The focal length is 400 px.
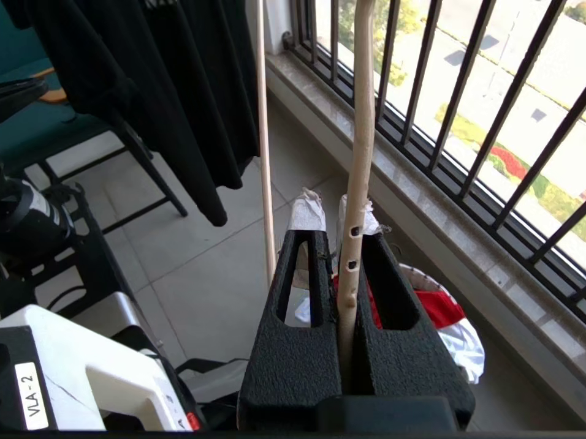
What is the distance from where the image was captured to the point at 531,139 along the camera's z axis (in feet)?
2.866

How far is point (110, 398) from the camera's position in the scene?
1.172ft

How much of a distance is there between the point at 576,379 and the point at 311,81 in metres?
1.258

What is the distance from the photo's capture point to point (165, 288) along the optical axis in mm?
1484

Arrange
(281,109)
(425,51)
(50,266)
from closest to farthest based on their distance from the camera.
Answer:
(50,266)
(425,51)
(281,109)

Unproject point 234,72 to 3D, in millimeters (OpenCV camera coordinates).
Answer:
(-122, -310, 845)

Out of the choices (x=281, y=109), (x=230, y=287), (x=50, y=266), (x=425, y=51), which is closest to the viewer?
(x=50, y=266)

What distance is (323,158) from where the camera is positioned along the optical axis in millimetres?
1683

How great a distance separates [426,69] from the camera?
104.4 centimetres

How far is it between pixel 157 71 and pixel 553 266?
1.013 m

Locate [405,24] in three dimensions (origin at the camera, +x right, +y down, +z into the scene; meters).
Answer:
(0.292, -0.505, 1.026)

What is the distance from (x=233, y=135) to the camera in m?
0.951

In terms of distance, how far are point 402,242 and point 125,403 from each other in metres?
1.201

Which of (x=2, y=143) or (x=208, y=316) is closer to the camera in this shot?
(x=2, y=143)

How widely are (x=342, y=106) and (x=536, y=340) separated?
957 mm

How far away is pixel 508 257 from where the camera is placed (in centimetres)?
107.4

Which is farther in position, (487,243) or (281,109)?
(281,109)

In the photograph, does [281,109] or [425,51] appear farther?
[281,109]

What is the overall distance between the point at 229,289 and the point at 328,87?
2.766 ft

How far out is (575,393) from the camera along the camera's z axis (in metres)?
0.991

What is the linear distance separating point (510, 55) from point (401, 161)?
513mm

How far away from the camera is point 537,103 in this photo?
0.812m

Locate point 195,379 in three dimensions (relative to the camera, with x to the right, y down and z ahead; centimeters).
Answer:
(-25.5, 42.4, 105.2)
